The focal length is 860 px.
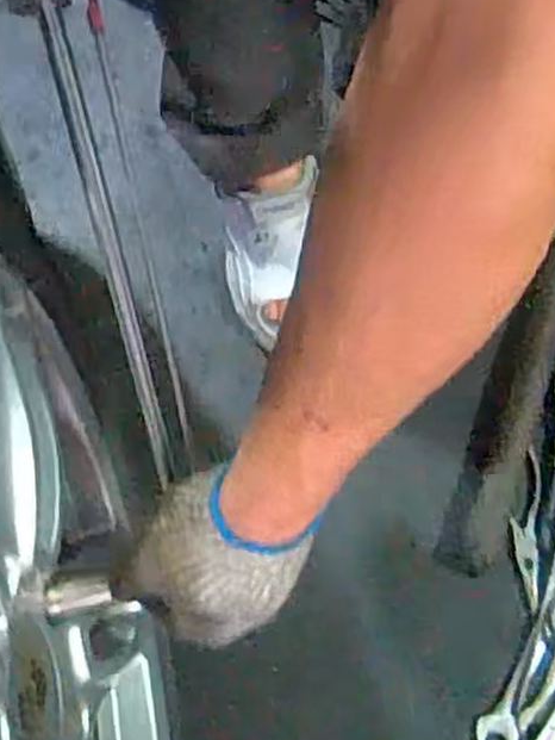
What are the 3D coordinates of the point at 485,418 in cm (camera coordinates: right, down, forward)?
(20.8, 4.8, 86.5)

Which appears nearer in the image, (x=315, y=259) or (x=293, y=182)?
(x=315, y=259)

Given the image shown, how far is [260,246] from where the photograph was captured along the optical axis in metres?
0.86

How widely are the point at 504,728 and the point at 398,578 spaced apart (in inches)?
6.21

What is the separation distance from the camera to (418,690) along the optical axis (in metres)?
0.80

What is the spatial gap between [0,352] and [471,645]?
51.9 cm

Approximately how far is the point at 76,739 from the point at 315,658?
13.84 inches

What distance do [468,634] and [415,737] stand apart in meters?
0.10

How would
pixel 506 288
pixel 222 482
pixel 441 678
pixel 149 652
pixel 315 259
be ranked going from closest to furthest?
pixel 506 288
pixel 315 259
pixel 222 482
pixel 149 652
pixel 441 678

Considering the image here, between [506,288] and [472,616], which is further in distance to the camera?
[472,616]

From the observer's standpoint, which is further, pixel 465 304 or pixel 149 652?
pixel 149 652

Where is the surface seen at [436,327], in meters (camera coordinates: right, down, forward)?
(0.057, -0.016, 0.309)

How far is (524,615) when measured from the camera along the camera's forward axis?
79.0cm

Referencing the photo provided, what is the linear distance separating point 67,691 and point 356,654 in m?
0.38

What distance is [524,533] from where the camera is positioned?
0.82m

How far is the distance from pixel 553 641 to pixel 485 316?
56.7cm

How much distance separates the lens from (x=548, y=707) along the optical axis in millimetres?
762

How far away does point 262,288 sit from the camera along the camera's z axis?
86.2 cm

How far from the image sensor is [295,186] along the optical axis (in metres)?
0.83

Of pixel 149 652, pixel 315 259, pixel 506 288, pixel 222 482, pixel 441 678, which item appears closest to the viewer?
pixel 506 288

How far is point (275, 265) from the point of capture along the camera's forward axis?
2.787 ft

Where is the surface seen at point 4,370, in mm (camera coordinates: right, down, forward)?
(-157, 0, 495)

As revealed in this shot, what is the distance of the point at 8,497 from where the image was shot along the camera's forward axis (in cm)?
46.6
